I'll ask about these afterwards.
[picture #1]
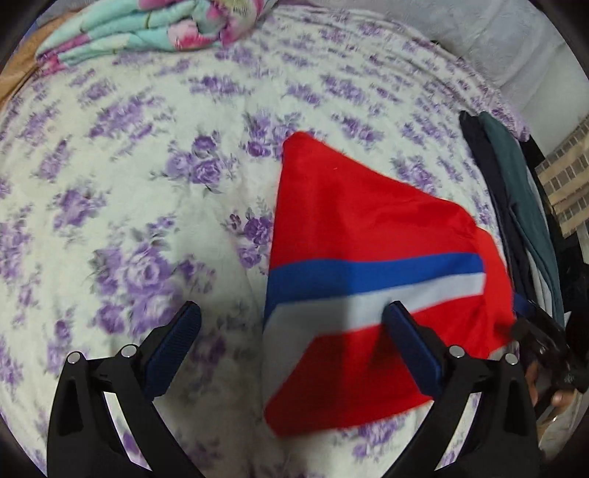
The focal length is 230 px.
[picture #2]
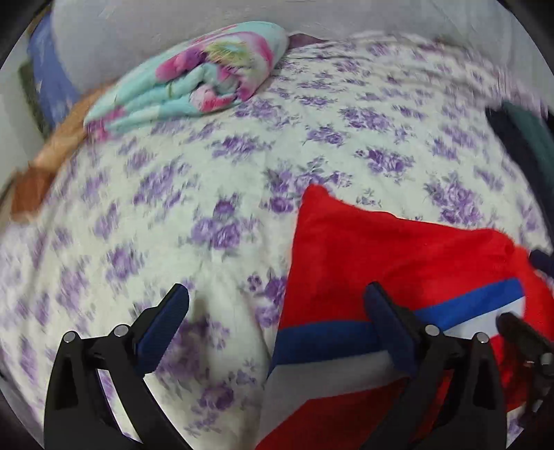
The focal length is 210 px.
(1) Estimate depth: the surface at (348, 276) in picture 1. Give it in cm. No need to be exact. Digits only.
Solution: 12
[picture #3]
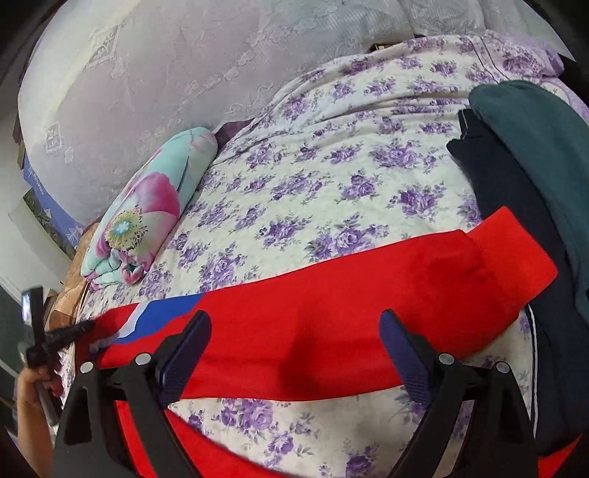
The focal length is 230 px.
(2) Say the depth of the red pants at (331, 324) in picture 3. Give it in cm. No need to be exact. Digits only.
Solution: 16
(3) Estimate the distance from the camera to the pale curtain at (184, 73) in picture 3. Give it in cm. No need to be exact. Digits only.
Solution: 41
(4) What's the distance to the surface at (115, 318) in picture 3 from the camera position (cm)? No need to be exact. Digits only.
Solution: 29
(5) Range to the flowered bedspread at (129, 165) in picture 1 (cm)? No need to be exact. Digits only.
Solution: 12
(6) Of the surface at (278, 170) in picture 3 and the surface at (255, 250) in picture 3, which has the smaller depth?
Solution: surface at (255, 250) in picture 3
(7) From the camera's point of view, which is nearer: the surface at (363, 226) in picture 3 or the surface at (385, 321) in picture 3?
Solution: surface at (385, 321) in picture 3
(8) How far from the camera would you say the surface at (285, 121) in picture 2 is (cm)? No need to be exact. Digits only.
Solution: 25
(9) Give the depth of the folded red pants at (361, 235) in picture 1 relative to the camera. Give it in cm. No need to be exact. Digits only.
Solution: 13
